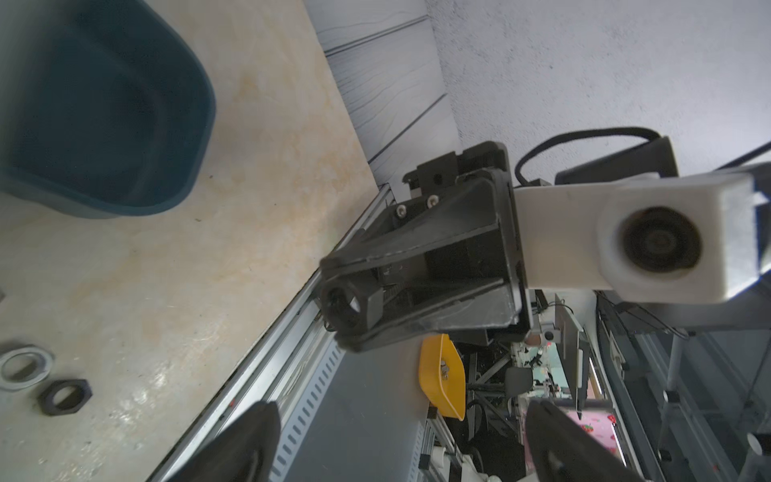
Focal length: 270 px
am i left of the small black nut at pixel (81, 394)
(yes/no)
No.
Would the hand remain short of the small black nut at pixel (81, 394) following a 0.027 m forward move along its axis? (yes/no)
Yes.
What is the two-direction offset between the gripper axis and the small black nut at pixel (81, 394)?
0.218 m to the left / 0.076 m down.
